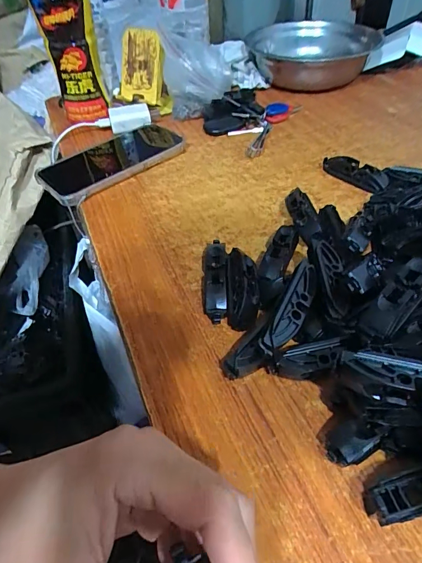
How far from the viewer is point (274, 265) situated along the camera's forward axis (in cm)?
29.8

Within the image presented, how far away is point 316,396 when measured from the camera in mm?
236

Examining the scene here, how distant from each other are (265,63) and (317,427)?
52.1 centimetres

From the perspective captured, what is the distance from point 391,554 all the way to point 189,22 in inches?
25.48

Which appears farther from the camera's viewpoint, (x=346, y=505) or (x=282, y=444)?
(x=282, y=444)

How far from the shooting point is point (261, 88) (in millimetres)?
569

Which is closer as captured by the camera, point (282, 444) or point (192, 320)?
point (282, 444)

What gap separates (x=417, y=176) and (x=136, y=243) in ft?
0.911

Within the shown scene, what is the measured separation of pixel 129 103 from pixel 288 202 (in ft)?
1.037

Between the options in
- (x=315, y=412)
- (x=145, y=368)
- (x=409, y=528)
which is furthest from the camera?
(x=145, y=368)

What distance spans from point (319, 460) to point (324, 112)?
1.508ft

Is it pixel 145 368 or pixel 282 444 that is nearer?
pixel 282 444

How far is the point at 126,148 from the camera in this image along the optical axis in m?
0.684

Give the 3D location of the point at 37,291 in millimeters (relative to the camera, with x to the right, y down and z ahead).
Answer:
(-351, 21, 763)

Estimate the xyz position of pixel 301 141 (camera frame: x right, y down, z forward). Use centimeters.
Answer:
(11.1, -17.3, 46.4)

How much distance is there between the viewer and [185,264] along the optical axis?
32.5cm

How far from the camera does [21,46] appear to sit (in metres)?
1.139

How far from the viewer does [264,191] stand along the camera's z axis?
1.304 ft

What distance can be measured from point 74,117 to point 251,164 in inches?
10.47

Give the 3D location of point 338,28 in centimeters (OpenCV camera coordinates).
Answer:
(19.9, -39.4, 58.6)

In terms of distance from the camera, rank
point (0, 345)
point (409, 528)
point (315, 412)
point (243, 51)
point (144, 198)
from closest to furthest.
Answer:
point (409, 528) → point (315, 412) → point (144, 198) → point (243, 51) → point (0, 345)

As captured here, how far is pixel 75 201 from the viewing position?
0.404 meters

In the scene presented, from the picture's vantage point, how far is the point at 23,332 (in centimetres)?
71.1
